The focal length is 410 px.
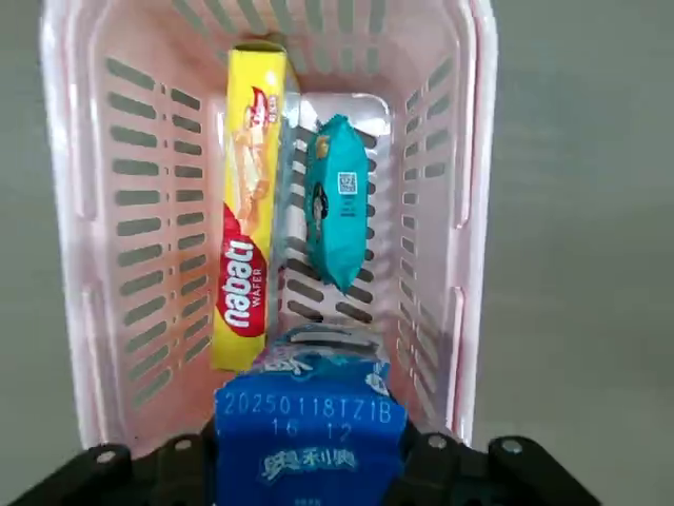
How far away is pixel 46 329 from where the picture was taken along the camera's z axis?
1.178 ft

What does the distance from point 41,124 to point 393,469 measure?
0.383m

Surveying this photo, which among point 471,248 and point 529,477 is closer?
point 529,477

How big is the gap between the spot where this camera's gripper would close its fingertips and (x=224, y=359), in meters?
0.125

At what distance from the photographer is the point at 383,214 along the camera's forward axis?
1.097 ft

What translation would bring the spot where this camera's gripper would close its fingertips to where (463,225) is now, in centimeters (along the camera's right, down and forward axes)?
(6.7, -6.8, 3.4)

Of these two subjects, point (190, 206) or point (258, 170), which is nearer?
point (258, 170)

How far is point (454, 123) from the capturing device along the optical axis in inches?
7.51

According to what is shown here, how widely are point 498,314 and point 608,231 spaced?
11.1cm

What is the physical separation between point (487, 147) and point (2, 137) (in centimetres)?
37.9

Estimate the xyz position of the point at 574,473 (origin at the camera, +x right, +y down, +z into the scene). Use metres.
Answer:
(0.213, 0.198, 0.366)

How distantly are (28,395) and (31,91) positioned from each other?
267 millimetres

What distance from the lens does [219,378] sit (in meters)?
0.306

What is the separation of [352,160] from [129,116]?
0.457 feet

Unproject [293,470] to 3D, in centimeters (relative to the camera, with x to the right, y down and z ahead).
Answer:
(-1.3, 6.1, 11.5)

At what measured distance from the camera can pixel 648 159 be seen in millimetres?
321

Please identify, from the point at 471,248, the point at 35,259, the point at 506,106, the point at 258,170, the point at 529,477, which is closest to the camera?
the point at 529,477

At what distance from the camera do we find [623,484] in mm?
365

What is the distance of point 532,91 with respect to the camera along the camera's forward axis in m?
0.316

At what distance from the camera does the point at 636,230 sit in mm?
330

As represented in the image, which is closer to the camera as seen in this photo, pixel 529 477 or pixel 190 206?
pixel 529 477

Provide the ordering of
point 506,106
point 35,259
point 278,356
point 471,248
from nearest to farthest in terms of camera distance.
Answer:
point 278,356
point 471,248
point 506,106
point 35,259

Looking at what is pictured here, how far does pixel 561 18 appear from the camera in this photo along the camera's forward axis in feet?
1.006

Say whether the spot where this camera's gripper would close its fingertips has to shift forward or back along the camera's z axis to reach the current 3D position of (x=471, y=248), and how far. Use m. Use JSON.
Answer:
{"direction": "forward", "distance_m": 0.032}

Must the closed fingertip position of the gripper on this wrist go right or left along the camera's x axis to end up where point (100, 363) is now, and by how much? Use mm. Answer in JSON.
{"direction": "left", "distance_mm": 112}

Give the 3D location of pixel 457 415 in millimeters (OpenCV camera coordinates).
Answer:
(59, 79, 200)

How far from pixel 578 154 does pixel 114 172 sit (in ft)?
1.079
